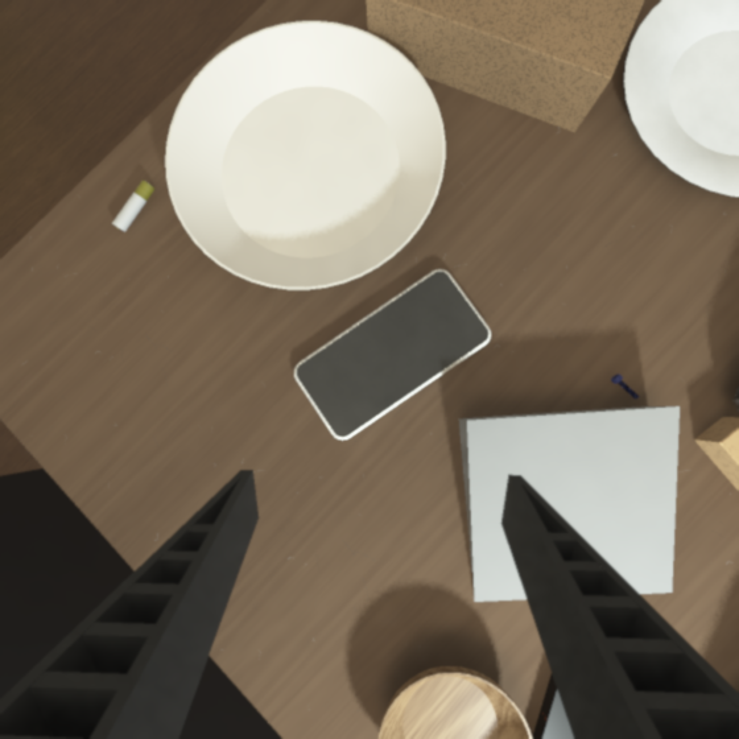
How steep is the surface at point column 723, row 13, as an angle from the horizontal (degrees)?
22
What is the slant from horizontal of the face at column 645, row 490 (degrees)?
14
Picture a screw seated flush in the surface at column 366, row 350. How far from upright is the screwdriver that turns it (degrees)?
0
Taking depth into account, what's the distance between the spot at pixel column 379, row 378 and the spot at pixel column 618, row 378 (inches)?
7.0
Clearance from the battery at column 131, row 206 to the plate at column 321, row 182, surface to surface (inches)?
1.3
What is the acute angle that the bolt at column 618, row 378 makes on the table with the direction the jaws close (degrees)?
44
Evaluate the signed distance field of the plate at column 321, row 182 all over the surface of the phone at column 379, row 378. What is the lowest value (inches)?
1.2
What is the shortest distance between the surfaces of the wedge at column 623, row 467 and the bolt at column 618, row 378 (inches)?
0.2
